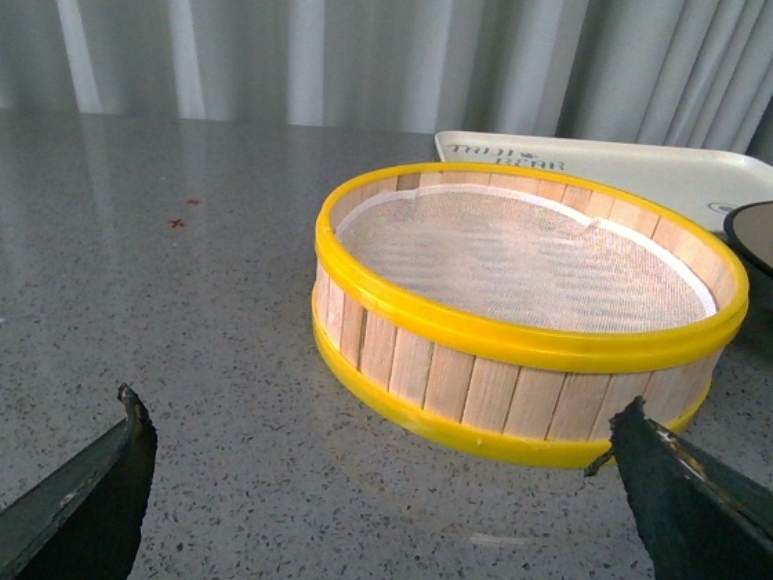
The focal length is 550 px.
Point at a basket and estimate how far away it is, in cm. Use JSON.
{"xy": [489, 387], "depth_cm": 22.3}
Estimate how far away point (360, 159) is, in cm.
63.4
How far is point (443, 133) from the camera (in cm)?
69.2
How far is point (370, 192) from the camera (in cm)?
35.6
